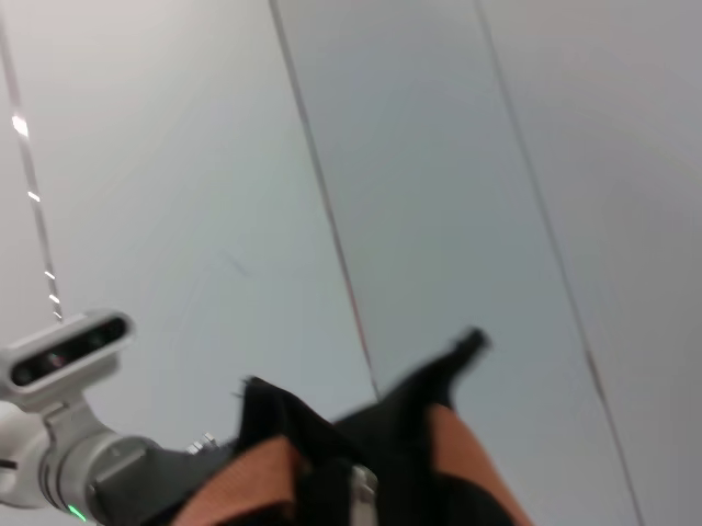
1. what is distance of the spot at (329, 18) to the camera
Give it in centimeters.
90.2cm
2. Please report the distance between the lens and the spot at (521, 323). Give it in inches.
27.8in
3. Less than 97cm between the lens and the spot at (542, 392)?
yes
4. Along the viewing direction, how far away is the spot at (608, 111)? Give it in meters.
0.578m
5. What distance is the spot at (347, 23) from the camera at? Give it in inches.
34.3in
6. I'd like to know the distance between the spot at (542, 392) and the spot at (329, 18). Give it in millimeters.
560mm
